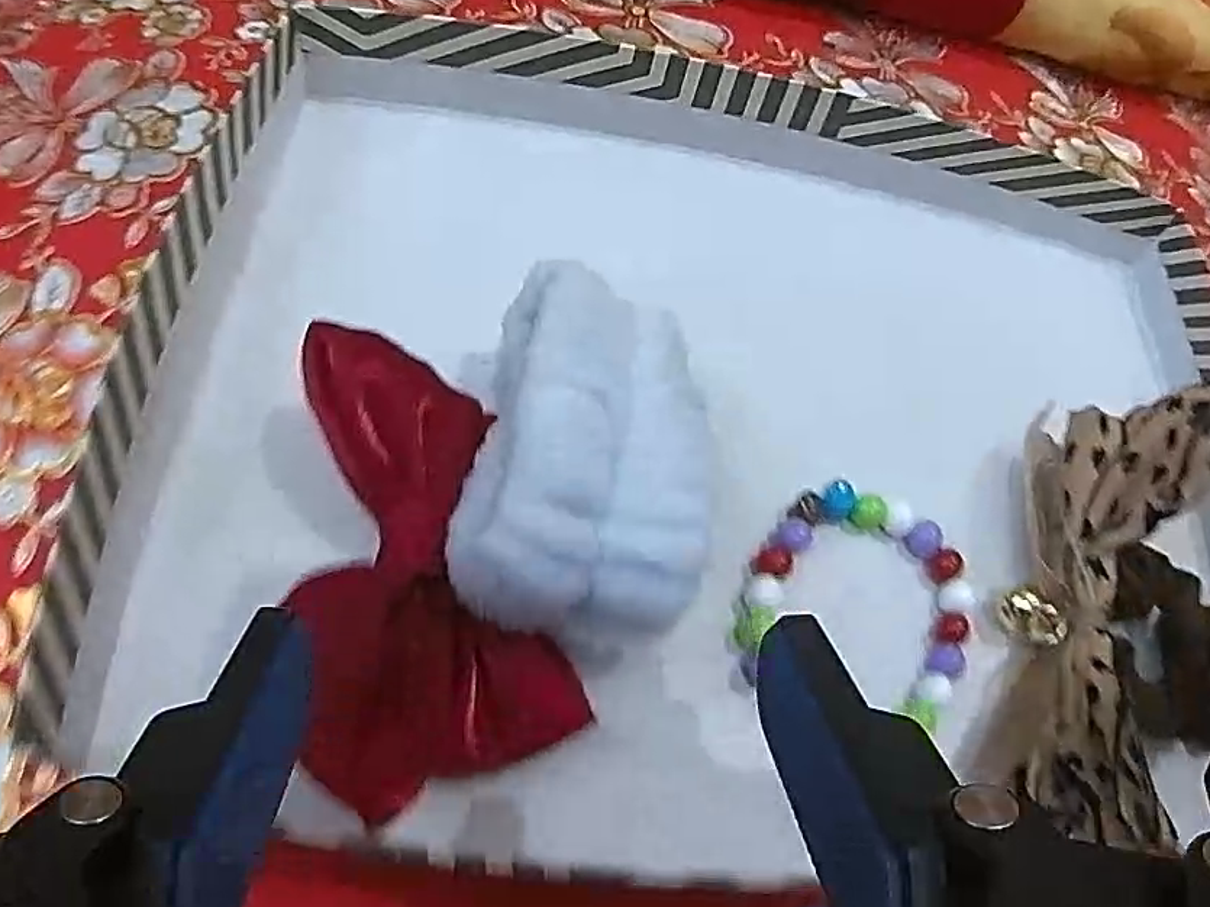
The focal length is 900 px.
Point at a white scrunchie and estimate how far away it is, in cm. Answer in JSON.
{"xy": [580, 526], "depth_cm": 17.1}
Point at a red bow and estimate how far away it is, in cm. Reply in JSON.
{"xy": [426, 690], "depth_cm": 17.2}
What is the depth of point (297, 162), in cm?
26.3
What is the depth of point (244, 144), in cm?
23.6
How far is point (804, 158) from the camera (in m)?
0.281
